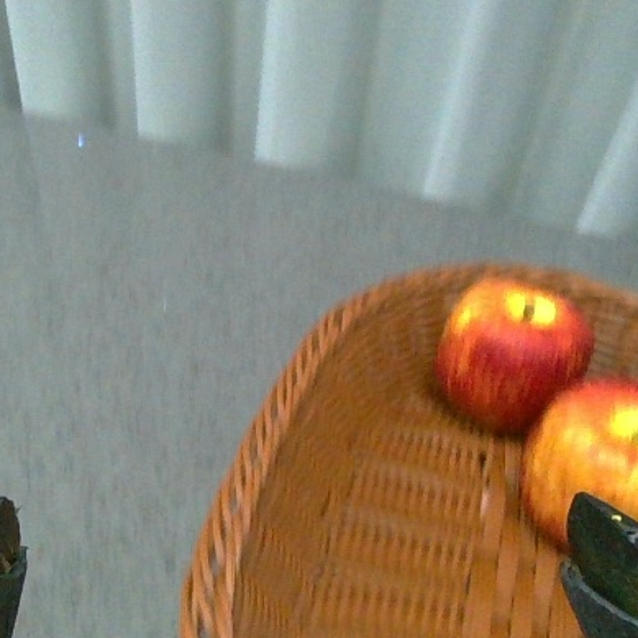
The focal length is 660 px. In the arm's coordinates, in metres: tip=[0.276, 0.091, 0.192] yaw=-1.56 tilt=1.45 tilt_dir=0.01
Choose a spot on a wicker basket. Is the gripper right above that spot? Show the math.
Wicker basket: pixel (374, 602)
Spot straight below the gripper: below the image
Gap right in the image ~ 0.059 m
Gap up in the image ~ 0.088 m
Image right, in the arm's axes = (cos(yaw), sin(yaw)) = (cos(-1.56), sin(-1.56)) = (0.011, -1.000)
Image up, in the arm's axes = (-sin(yaw), cos(yaw)) = (1.000, 0.011)
Move = gap right * image right + gap up * image up = 0.059 * (0.011, -1.000) + 0.088 * (1.000, 0.011) = (0.089, -0.058) m
Goal = tip + move = (0.276, 0.091) + (0.089, -0.058) = (0.365, 0.033) m
Length of the move = sqrt(0.089**2 + (-0.058)**2) = 0.106 m
Lined up (within 0.02 m)? 0.106 >= 0.02, so no
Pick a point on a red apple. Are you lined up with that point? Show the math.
Red apple: pixel (515, 345)
Spot straight below the gripper: below the image
Gap right in the image ~ 0.126 m
Gap up in the image ~ 0.174 m
Image right, in the arm's axes = (cos(yaw), sin(yaw)) = (cos(-1.56), sin(-1.56)) = (0.011, -1.000)
Image up, in the arm's axes = (-sin(yaw), cos(yaw)) = (1.000, 0.011)
Move = gap right * image right + gap up * image up = 0.126 * (0.011, -1.000) + 0.174 * (1.000, 0.011) = (0.175, -0.124) m
Goal = tip + move = (0.276, 0.091) + (0.175, -0.124) = (0.451, -0.033) m
Length of the move = sqrt(0.175**2 + (-0.124)**2) = 0.214 m
Lined up (within 0.02 m)? 0.214 >= 0.02, so no
